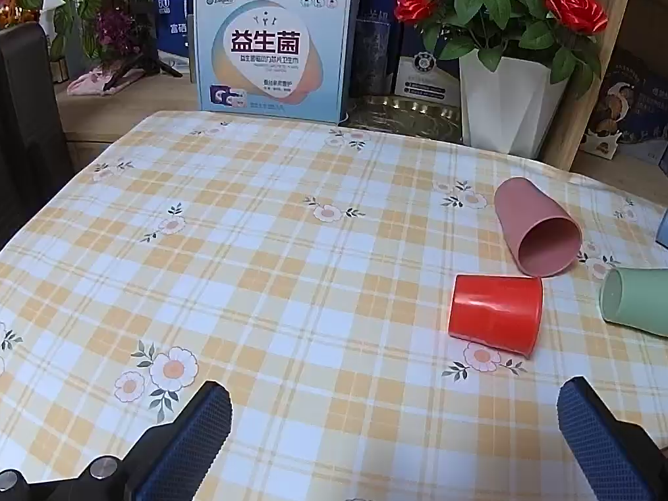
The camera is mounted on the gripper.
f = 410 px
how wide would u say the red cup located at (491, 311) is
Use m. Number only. 0.067
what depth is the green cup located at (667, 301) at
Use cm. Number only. 32.3
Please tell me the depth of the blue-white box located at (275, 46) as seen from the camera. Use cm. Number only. 57.0
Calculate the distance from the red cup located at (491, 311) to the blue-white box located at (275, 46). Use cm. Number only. 54.4
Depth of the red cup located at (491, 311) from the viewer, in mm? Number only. 293
